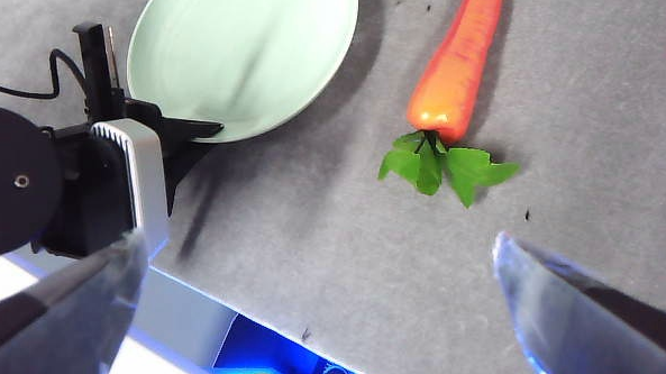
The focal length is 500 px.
In this wrist-cam shot, is the green plate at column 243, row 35 on the left or the right side of the fingers? -> left
Compute the distance along the gripper's forward axis from the finger tips to the green plate. A rough figure will do. -> approximately 320 mm
How far is the carrot at column 443, row 100 from the end of the gripper fingers? A rough figure will do. -> approximately 204 mm
vertical offset, wrist-cam image, gripper line to the green plate
A rough figure will do. -> up 7 mm
